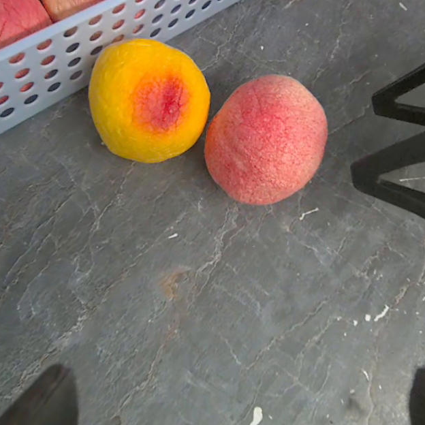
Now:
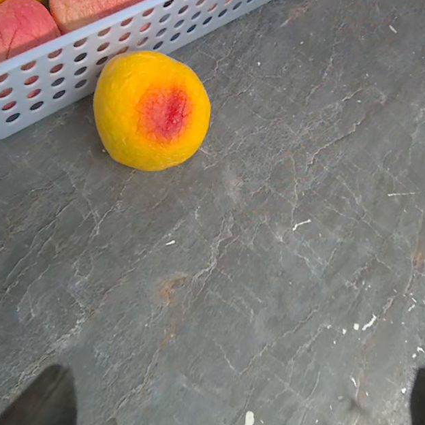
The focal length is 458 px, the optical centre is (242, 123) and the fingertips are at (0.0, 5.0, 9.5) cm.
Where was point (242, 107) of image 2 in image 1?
[245, 94]
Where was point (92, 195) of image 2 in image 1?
[91, 189]
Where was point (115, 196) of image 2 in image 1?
[115, 189]
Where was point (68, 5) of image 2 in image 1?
out of view
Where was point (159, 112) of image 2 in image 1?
[155, 102]
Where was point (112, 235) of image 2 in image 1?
[112, 229]
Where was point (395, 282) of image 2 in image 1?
[408, 271]
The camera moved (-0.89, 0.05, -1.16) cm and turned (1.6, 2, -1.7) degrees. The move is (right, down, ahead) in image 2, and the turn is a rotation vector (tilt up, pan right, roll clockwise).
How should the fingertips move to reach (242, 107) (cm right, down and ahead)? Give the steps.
Same point in image 1: (245, 94)
Lens distortion: small
With the camera's turn undone = (245, 94) rotated by (-1.6, -2, 1.7) degrees = (230, 107)
Disparity in x = 230 − 242 = -12 px
Pixels from centre = 230 − 242 = -12 px
Depth = (focal length × move right − pixels from centre × move ahead) ÷ disparity = (458 × (-0.89) − (-12) × (-1.16)) ÷ (-12) = (-407.62 − 13.92) ÷ (-12) = -421.54 ÷ (-12) = 35.1 cm
Right of the camera = (x − centre x) × depth ÷ focal length = (242 − 242) × 35.1 ÷ 458 = 0.0 cm
Down from the camera = (y − centre y) × depth ÷ focal length = (107 − 123) × 35.1 ÷ 458 = -1.2 cm
From the fingertips = (right, down, depth) − fingertips = (0.0, -1.2, 35.1) − (0.0, 5.0, 9.5) = (0.0, -6.2, 25.6) cm
If I closed now, would that point be between the fingertips? no
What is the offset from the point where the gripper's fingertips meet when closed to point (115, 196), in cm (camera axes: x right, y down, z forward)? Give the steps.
Same point in image 1: (115, 189)
Lens distortion: small
With the camera's turn undone = (115, 189) rotated by (-1.6, -2, 1.7) degrees = (95, 199)
Disparity in x = 95 − 115 = -20 px
Pixels from centre = 95 − 242 = -147 px
Depth = (focal length × move right − pixels from centre × move ahead) ÷ disparity = (458 × (-0.89) − (-147) × (-1.16)) ÷ (-20) = (-407.62 − 170.52) ÷ (-20) = -578.14 ÷ (-20) = 28.9 cm
Right of the camera ≈ -8.0 cm
Down from the camera ≈ 4.3 cm
From the fingertips = (right, down, depth) − fingertips = (-8.0, 4.3, 28.9) − (0.0, 5.0, 9.5) = (-8.0, -0.7, 19.4) cm
If I closed now, would that point be between the fingertips? no
